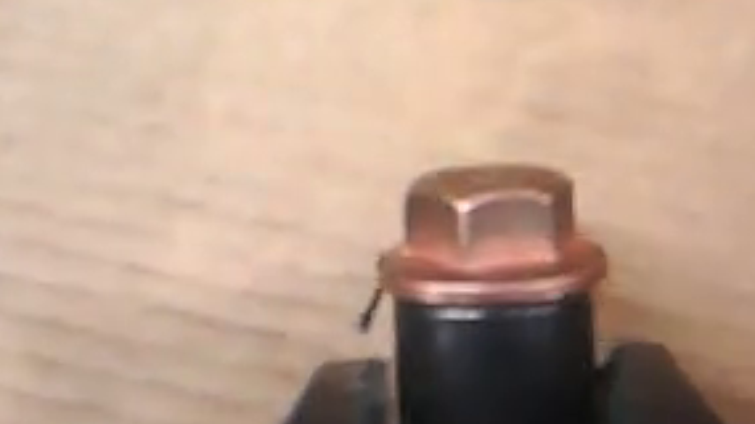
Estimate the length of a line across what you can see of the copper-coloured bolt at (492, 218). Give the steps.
Real span: about 1.2 cm
Edges: (492, 165), (492, 303)
Span in the image = 303 - 165 = 138 px
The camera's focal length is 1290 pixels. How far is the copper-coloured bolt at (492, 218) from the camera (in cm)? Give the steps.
Distance from the camera = focal length * real span / span in the image = 1290 * 1.2 / 138 = 11.2 cm
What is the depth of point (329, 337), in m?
0.138
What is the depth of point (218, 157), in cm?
14.0
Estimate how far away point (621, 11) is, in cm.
14.5
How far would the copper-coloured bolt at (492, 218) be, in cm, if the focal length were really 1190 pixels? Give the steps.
Distance from the camera = focal length * real span / span in the image = 1190 * 1.2 / 138 = 10.3 cm
